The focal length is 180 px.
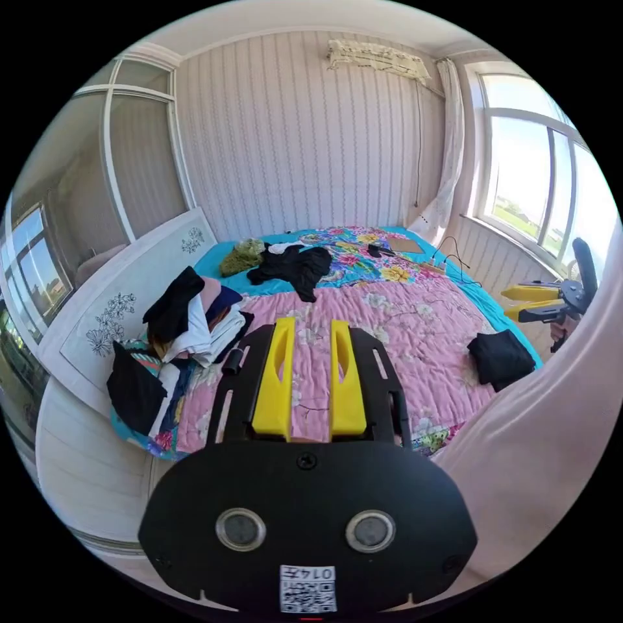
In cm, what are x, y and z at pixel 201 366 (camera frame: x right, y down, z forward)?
(-51.1, 21.8, 72.1)

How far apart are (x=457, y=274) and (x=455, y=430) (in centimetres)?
114.6

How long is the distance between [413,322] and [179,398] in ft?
3.681

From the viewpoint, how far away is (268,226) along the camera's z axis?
1.905 metres

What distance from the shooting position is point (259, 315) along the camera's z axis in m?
0.934

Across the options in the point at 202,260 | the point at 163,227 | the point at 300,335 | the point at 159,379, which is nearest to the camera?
the point at 159,379

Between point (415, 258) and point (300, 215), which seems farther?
point (300, 215)

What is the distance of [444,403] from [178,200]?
2.730 m

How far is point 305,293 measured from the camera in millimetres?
1033

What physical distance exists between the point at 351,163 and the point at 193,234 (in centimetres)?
176.9

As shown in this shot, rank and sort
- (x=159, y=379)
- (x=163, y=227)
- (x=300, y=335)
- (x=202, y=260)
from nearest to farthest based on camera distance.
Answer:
(x=159, y=379) → (x=300, y=335) → (x=163, y=227) → (x=202, y=260)

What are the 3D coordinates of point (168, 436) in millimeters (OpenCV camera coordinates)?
(-568, 461, 484)

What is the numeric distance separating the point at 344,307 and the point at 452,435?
75.4cm

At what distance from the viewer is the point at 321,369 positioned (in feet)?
2.299

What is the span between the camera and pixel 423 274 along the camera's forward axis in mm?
1156

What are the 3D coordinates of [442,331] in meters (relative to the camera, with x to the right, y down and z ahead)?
(0.634, 0.065, 0.772)

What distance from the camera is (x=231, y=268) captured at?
1308mm

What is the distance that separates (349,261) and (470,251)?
148.7cm

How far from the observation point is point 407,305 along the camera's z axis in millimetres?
905

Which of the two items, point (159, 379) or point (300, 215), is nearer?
point (159, 379)

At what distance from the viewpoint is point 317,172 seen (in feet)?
5.029

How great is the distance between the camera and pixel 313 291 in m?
1.045
